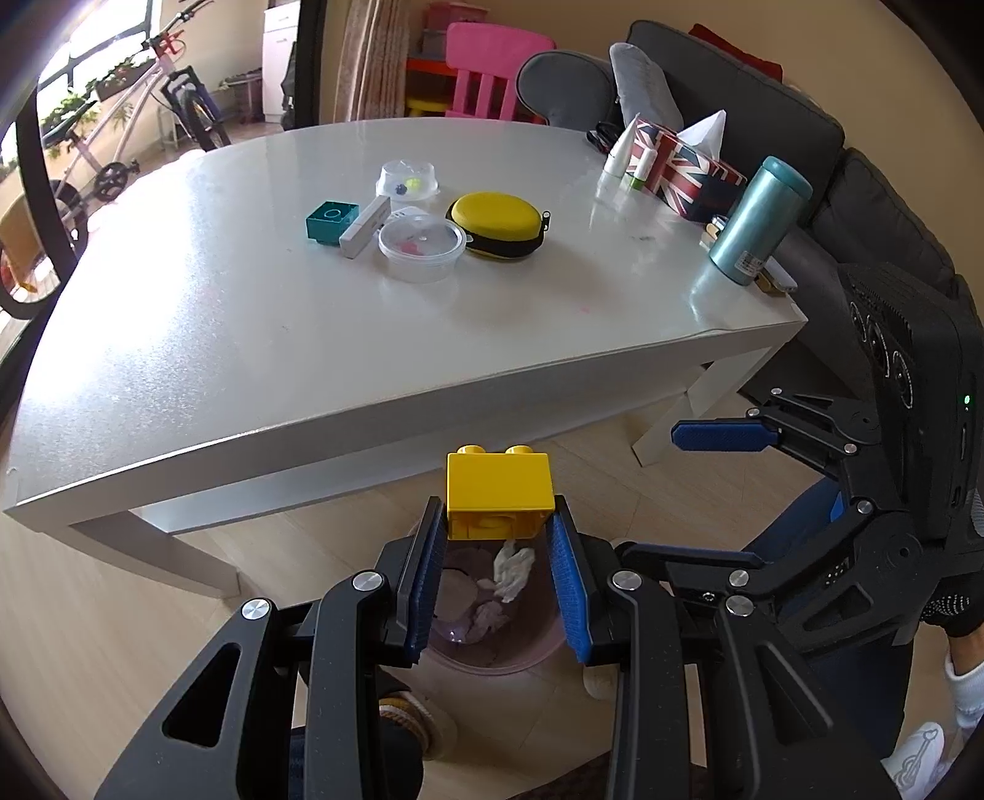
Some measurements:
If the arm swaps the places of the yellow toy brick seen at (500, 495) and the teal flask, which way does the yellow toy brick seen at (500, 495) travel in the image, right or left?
right
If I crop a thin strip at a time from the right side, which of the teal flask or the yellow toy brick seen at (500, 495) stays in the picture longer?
the yellow toy brick
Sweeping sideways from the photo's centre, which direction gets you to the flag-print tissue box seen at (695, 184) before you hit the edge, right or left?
right
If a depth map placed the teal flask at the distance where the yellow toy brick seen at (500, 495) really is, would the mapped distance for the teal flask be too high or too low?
too low
